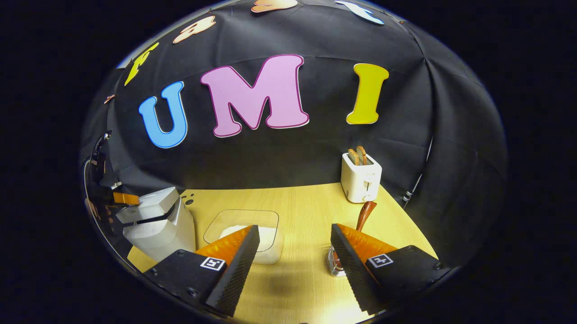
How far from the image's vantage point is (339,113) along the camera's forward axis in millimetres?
482

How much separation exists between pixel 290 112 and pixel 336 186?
1.456 ft

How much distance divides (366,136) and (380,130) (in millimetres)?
75

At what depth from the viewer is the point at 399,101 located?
0.433 m

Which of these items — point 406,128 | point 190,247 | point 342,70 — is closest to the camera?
point 190,247

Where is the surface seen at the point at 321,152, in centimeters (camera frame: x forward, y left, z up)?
(59.0, -13.1, 6.7)

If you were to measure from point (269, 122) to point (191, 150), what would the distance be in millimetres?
373

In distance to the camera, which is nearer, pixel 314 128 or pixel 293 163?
pixel 314 128

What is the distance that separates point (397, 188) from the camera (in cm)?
61.4

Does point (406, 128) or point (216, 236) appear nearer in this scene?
point (216, 236)

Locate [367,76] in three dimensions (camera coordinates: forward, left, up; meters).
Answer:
(0.381, -0.292, 0.385)

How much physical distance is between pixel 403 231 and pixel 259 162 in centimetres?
63.2

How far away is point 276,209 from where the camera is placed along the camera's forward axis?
561 millimetres

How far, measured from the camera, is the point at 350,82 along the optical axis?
40.4cm

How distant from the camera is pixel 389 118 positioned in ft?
1.593

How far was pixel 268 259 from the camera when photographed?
0.955 ft

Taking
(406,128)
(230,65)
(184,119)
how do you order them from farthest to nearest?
(406,128)
(184,119)
(230,65)

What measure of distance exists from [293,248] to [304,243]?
0.039 metres

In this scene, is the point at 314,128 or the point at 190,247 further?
the point at 314,128

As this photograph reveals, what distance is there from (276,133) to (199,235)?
0.538 metres

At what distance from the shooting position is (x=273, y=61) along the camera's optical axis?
0.351 metres

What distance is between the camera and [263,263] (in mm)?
296

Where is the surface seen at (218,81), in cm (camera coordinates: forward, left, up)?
(36.7, 24.3, 32.9)
